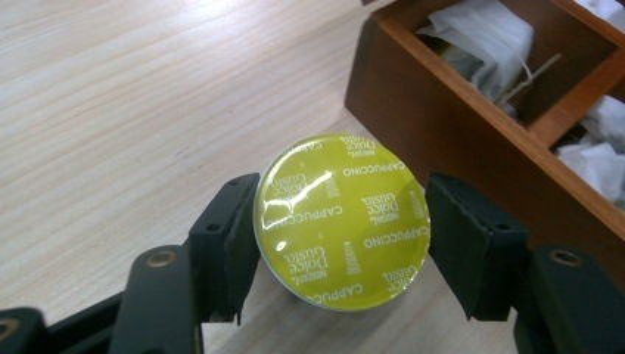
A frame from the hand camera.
> Depth to the point at <529, 130>, please.
~92 mm
> Depth to the point at <72, 24>, please.
~163 mm
> Depth to the point at <386, 98>, please.
~125 mm
> Depth to the point at <165, 112>, please.
~147 mm
> Depth to the point at <100, 92>, please.
~148 mm
